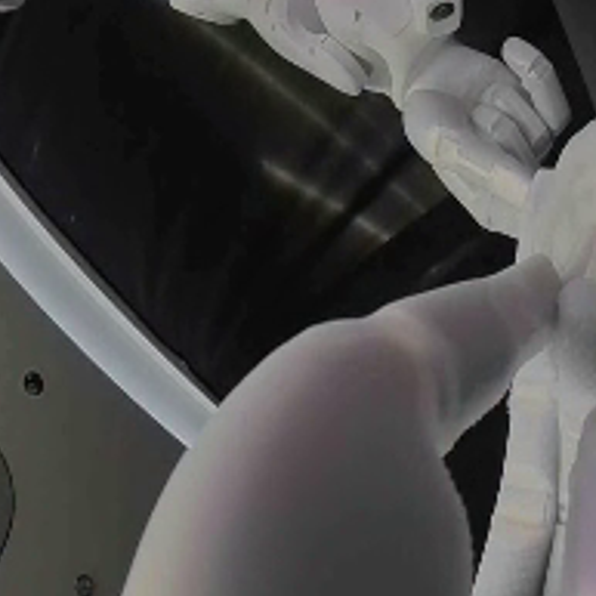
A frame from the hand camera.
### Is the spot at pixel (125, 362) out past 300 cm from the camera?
no

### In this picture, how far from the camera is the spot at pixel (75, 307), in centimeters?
138.5 cm

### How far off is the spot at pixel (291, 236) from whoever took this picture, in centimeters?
121.8 cm

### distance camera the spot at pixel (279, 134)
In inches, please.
42.7 in

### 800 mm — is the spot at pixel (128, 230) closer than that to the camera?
no

